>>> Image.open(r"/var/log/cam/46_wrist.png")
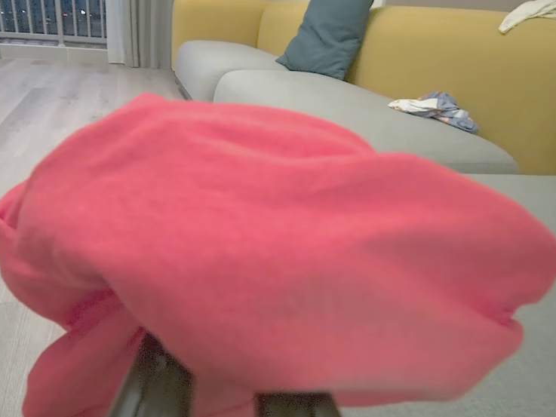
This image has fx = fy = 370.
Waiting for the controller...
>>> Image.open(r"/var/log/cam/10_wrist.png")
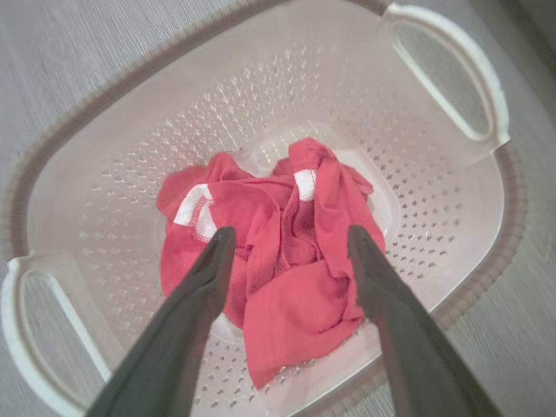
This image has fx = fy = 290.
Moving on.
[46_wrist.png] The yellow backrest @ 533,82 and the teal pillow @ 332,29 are 0.88 m apart.
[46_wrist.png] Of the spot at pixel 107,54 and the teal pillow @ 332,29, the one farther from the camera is the spot at pixel 107,54.
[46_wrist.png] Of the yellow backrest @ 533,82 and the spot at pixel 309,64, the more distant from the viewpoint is the spot at pixel 309,64.
